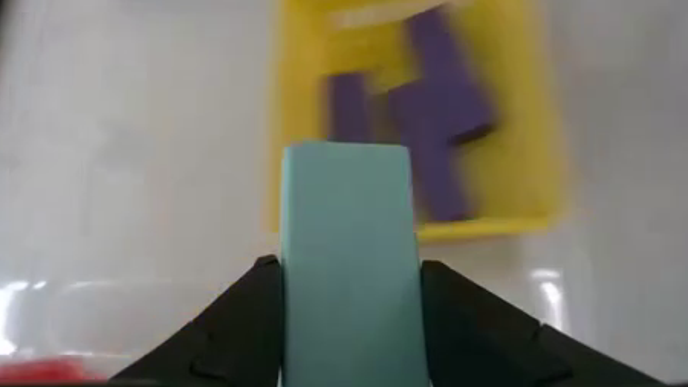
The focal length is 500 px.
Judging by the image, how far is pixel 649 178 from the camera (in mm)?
237

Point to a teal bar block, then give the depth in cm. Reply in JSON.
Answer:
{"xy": [346, 266], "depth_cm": 10.4}

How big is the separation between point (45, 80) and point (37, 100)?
1.8 centimetres

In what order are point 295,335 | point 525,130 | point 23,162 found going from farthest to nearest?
1. point 23,162
2. point 525,130
3. point 295,335

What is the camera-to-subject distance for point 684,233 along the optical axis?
0.227m

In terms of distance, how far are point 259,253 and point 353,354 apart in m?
0.173

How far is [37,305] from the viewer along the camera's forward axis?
0.927 ft

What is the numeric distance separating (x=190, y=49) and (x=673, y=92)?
0.916ft

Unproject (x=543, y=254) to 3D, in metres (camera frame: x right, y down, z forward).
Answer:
(0.092, 0.028, 0.236)

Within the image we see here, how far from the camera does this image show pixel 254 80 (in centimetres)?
30.5

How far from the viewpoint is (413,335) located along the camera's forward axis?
0.326 ft

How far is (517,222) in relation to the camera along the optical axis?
0.628ft

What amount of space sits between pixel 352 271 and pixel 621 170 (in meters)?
0.189

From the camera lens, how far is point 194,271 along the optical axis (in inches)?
10.59

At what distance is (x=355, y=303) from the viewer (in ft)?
0.333

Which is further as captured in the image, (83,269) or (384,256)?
(83,269)

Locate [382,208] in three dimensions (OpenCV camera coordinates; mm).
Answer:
(8, 3, 110)

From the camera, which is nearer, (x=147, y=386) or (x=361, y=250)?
(x=147, y=386)
